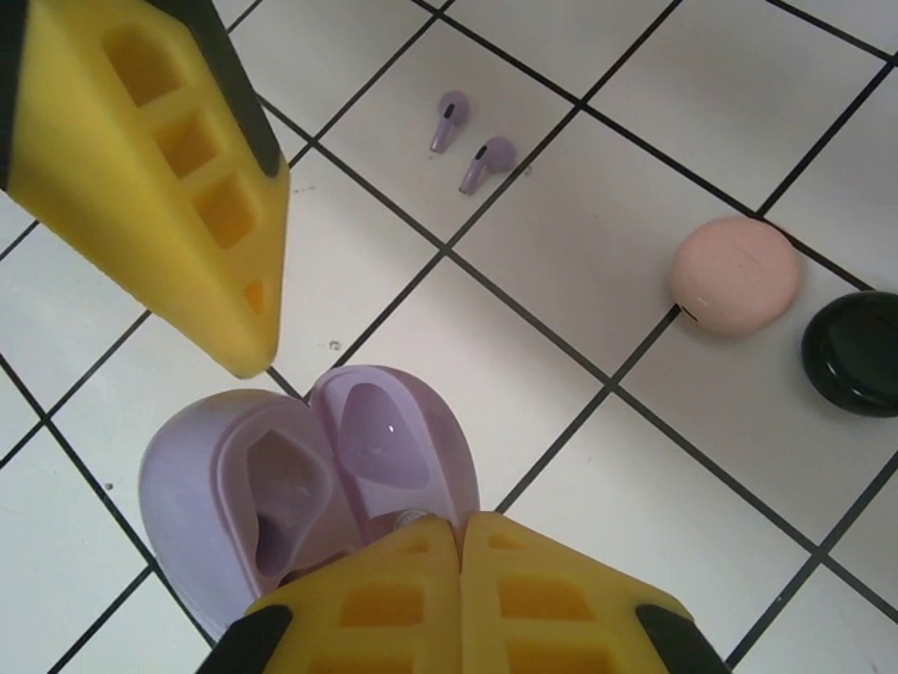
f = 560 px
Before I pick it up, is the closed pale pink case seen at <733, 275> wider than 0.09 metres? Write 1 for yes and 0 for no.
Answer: 0
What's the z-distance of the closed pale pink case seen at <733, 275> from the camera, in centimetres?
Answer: 22.2 centimetres
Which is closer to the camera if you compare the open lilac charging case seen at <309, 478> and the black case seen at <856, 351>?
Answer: the open lilac charging case
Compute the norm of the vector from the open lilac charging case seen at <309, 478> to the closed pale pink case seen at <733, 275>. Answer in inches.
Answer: 7.9 inches
